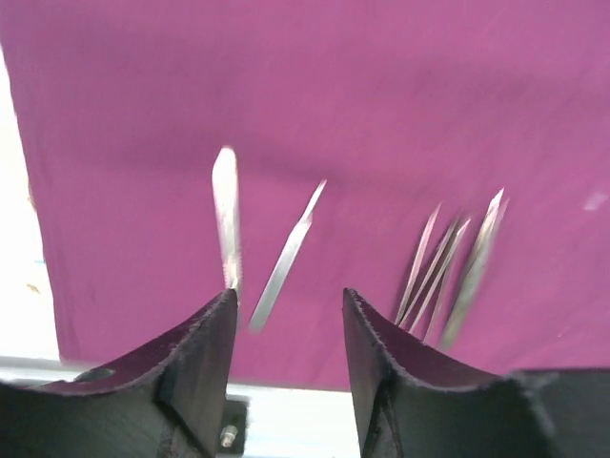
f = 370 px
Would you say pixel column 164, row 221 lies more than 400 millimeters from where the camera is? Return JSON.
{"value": false}
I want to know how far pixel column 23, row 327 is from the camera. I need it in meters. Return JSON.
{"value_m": 0.279}
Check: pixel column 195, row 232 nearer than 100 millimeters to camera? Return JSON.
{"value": false}
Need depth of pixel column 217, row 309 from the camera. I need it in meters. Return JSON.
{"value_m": 0.116}
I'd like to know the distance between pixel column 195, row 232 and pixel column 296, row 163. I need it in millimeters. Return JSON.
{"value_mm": 81}
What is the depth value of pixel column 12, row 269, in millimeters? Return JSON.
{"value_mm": 255}
